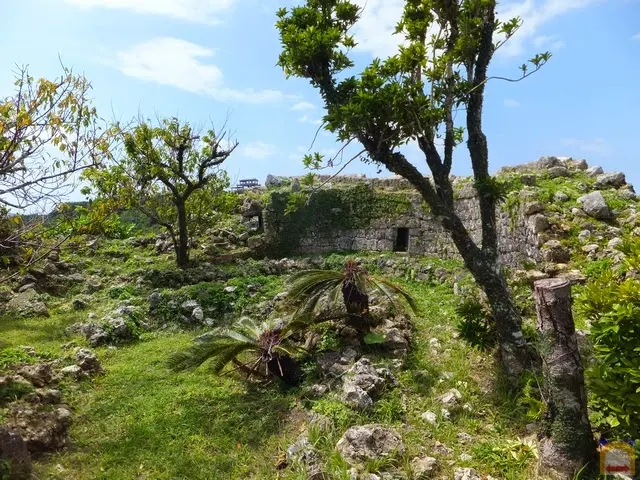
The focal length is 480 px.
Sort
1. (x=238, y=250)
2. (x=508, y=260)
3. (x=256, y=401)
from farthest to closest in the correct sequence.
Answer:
(x=238, y=250) > (x=508, y=260) > (x=256, y=401)

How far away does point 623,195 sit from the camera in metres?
9.86

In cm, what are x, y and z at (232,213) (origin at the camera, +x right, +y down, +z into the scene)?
(-335, -101, 1842)

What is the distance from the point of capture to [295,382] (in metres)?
6.20

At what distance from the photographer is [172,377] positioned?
270 inches

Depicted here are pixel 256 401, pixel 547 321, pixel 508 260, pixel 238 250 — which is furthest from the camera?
pixel 238 250

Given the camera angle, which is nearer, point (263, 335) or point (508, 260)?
point (263, 335)

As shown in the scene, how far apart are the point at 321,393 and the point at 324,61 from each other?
405 centimetres

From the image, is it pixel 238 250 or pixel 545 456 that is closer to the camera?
pixel 545 456

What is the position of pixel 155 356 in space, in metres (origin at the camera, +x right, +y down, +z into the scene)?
(-2.66, 1.88, 7.77)

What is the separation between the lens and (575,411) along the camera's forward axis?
3998mm

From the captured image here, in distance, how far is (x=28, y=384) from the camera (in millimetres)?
5918

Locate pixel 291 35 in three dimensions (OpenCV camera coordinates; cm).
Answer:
(-34, -242, 569)

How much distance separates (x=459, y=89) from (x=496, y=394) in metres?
3.67

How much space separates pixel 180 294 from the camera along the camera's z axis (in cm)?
1020

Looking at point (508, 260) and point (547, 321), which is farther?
point (508, 260)

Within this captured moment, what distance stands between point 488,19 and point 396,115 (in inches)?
77.2

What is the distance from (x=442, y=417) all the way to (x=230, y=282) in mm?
6849

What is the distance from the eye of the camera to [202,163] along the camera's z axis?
1376 centimetres

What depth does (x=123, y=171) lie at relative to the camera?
1304 centimetres

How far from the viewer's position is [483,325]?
609cm

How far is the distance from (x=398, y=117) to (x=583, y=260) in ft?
16.2

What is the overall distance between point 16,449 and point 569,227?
9.19m
